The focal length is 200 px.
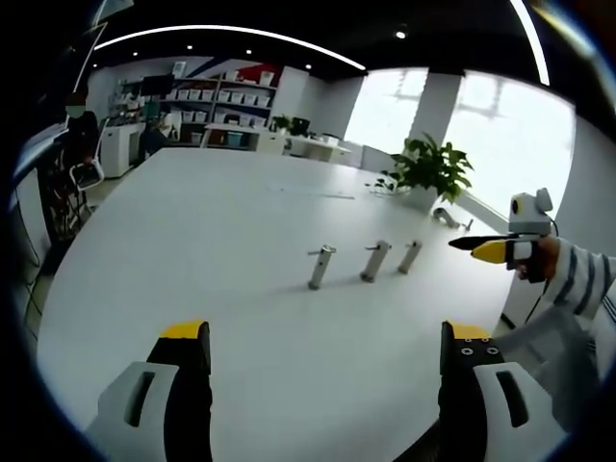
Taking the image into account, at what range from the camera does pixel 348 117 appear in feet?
13.37

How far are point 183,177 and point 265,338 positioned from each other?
0.51m

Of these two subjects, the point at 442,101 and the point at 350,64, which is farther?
the point at 350,64

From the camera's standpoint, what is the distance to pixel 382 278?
12.90 inches

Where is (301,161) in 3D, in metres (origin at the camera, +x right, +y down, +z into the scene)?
(-0.112, -0.409, 1.066)

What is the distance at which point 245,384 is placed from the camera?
0.431 feet

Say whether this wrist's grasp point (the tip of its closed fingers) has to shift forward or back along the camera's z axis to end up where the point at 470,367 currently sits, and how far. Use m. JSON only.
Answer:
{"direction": "back", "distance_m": 0.063}

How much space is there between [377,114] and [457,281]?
3946 mm

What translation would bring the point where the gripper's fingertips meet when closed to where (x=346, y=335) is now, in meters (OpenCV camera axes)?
(0.025, 0.055, 0.095)

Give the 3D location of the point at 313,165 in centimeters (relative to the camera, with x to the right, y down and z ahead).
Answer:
(-4.6, -37.4, 103.6)

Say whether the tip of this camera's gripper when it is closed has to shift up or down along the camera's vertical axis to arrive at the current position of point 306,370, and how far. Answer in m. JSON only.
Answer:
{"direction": "down", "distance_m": 0.069}

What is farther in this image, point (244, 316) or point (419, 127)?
point (419, 127)

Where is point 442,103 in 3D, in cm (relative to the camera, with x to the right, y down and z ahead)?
(173.3, -190.7, 210.0)

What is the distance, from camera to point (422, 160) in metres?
0.82

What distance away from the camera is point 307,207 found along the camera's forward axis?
0.50m

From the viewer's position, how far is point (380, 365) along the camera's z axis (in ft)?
0.60

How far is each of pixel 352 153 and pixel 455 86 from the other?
2491 mm

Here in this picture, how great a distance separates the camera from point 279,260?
0.974ft

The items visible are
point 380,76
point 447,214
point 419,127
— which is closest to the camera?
point 447,214

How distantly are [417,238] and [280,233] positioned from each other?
0.39 metres

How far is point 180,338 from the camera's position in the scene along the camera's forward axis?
0.07m

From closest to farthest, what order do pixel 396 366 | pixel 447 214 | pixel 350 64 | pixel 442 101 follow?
pixel 396 366
pixel 447 214
pixel 442 101
pixel 350 64

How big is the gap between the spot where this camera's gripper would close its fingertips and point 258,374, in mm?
93

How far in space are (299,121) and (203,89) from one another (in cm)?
278.8

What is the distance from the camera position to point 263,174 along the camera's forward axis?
64.9 centimetres

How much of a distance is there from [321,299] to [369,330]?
72 mm

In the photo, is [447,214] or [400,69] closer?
[447,214]
